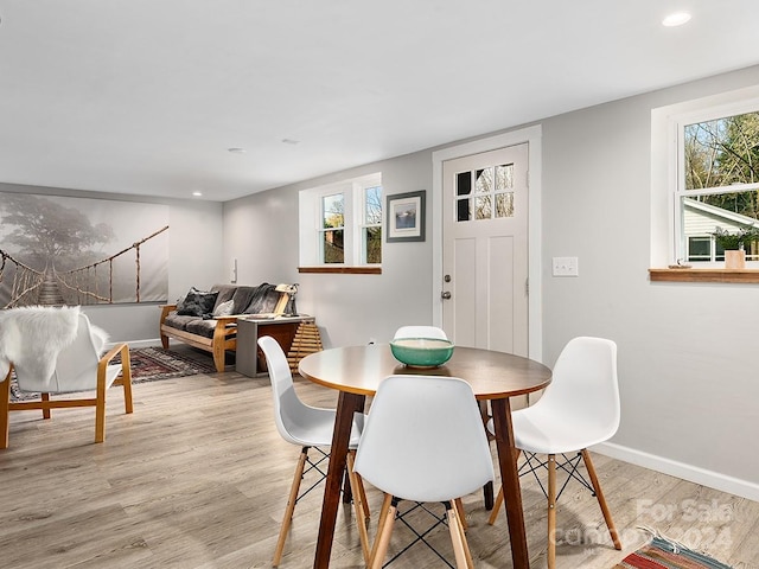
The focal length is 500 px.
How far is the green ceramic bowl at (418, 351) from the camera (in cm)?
205.1
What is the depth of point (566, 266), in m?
3.340
